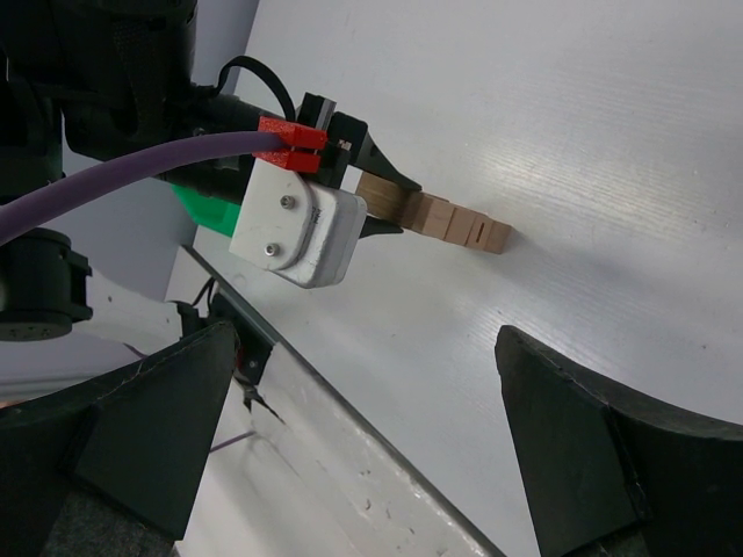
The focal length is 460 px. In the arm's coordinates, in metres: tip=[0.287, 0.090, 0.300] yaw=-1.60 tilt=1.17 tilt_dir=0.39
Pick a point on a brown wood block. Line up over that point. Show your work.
Brown wood block: pixel (386, 197)
Where the gripper would land: (631, 332)
Error right in the picture ~ -0.112 m
Error up in the picture ~ 0.096 m
Picture right, in the arm's axes = (cos(yaw), sin(yaw)) = (cos(-1.60), sin(-1.60)) = (-0.029, -1.000)
Picture up, in the arm's axes = (-sin(yaw), cos(yaw)) = (1.000, -0.029)
Move = error right * picture right + error up * picture up = -0.112 * (-0.029, -1.000) + 0.096 * (1.000, -0.029) = (0.099, 0.109) m
Goal = tip + move = (0.287, 0.090) + (0.099, 0.109) = (0.386, 0.199) m
Distance to move = sqrt(0.099**2 + 0.109**2) = 0.147 m
Lined up before moving (within 0.02 m)? 0.147 >= 0.02, so no
